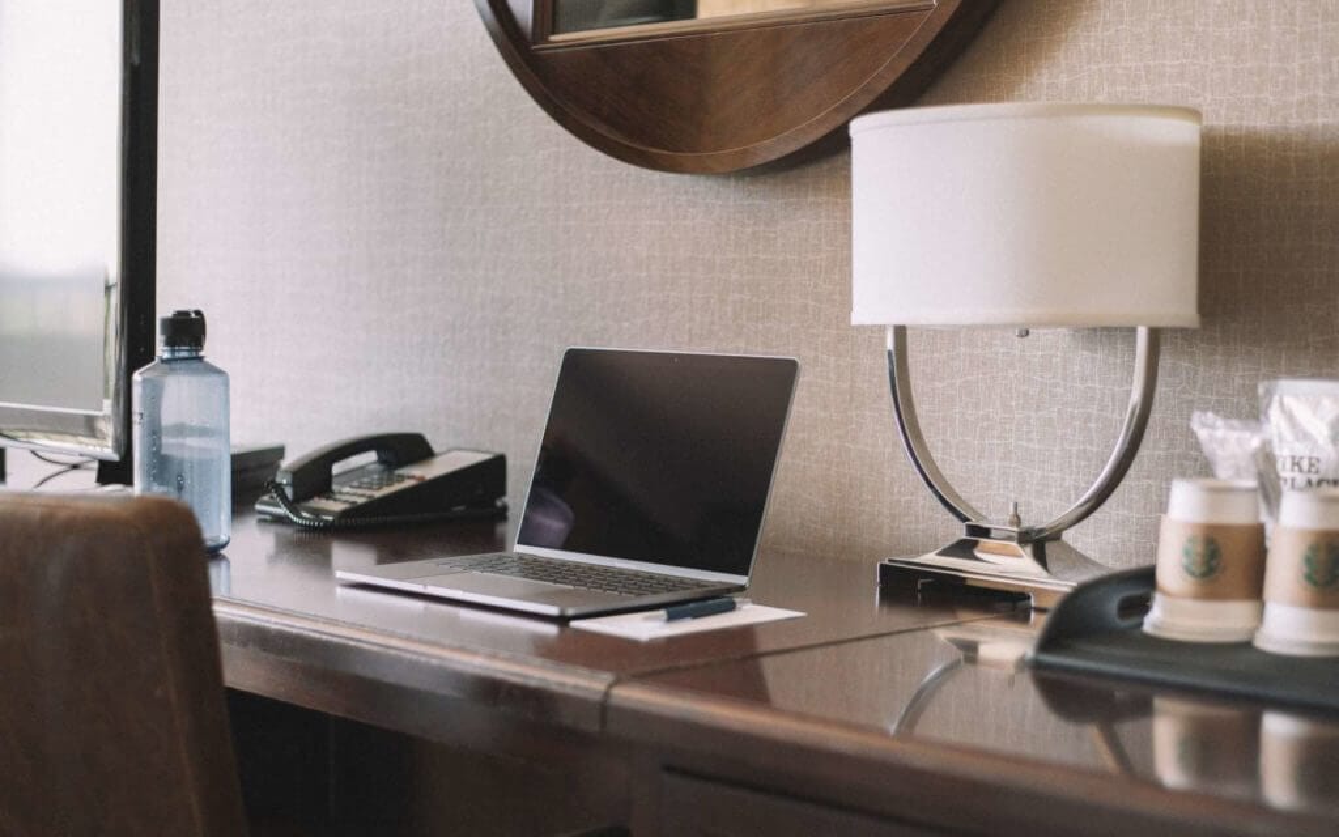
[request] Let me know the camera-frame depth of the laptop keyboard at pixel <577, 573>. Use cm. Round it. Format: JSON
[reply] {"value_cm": 213}
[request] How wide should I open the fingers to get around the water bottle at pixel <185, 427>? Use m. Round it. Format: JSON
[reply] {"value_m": 0.09}
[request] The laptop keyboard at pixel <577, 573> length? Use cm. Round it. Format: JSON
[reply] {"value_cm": 24}
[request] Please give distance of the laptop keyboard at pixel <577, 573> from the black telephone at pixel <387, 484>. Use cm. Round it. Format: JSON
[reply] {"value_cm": 44}
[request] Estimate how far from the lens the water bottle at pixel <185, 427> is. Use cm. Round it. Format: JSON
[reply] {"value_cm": 239}
